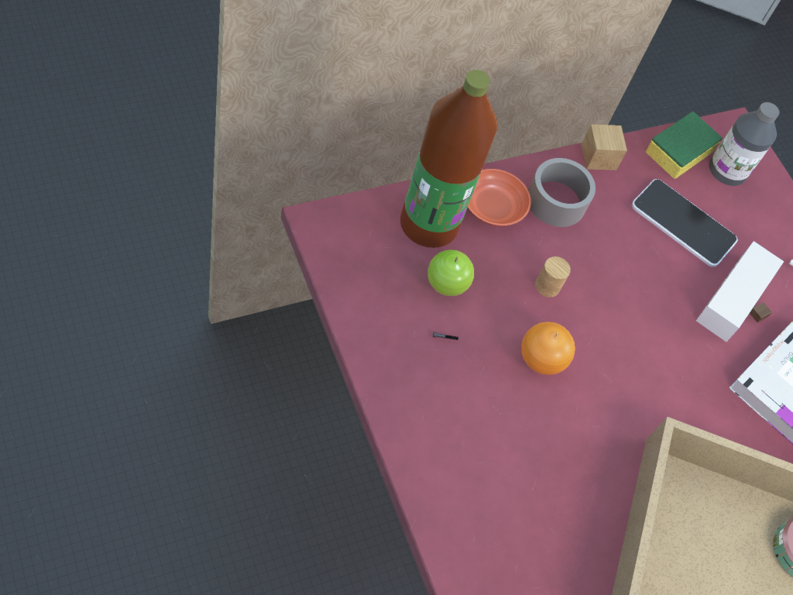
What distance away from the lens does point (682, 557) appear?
1.39m

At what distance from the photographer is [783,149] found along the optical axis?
290.7 cm

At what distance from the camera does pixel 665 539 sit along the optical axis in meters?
1.40

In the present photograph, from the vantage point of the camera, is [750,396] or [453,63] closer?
[750,396]

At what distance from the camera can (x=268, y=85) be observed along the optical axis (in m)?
1.75

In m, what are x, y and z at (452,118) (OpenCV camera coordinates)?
(0.070, -0.224, 1.361)

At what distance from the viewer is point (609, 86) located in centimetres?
212.9

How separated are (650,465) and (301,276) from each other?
43.38 inches

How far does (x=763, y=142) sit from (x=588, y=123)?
61.4 centimetres

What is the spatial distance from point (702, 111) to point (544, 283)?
62.86 inches

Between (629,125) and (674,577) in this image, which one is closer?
(674,577)

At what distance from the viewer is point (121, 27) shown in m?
2.74

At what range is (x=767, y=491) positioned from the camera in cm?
145.4

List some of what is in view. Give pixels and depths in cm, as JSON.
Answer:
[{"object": "block", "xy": [739, 291], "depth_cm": 157.0}, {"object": "bottle", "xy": [745, 145], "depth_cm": 165.1}]

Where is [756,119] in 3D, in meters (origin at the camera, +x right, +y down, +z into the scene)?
(0.542, -0.267, 1.632)

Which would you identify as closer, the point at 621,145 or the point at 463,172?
the point at 463,172

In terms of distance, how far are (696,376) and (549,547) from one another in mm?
350

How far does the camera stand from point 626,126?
285.5 cm
